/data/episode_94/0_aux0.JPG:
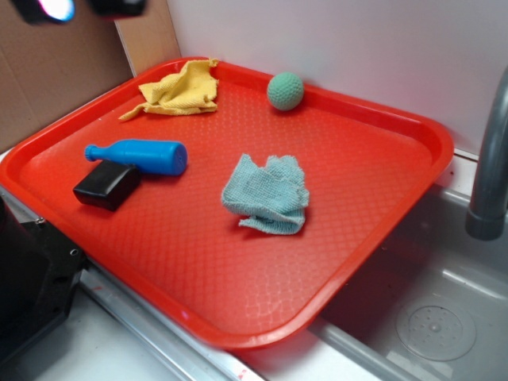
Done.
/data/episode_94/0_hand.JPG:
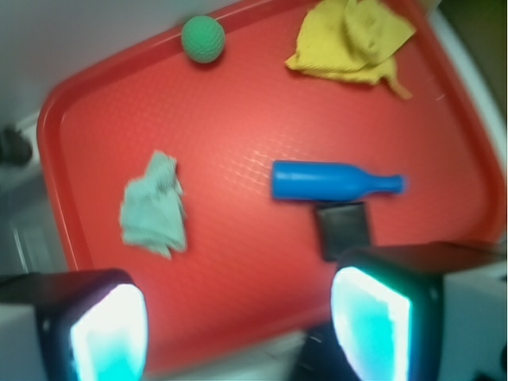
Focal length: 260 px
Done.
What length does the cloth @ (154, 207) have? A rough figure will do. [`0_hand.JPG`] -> 0.09 m
